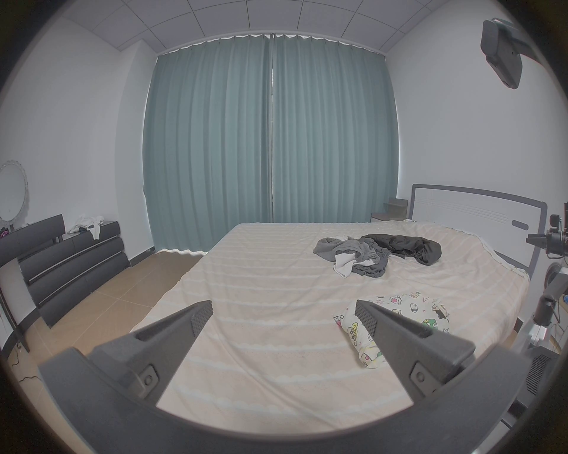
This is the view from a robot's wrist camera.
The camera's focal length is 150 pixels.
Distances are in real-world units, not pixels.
Distance between the point at (359, 166) and the point at (280, 264) please

~1.62m

Guess how far the point at (146, 241) is from the lens.

~1.58m

For my depth test, please say which of the point at (285, 175) and the point at (283, 268) is the farther object.

The point at (285, 175)

Quick one: the point at (280, 264) or the point at (359, 166), which is farther out from the camera?

The point at (359, 166)

For this image, determine the depth of the point at (363, 172).

~1.68m

Estimate how far the point at (210, 163) lies from the point at (146, 241) in the physical scene.

~1.32m

What distance is the point at (210, 163) from the camera at?

~1.55m

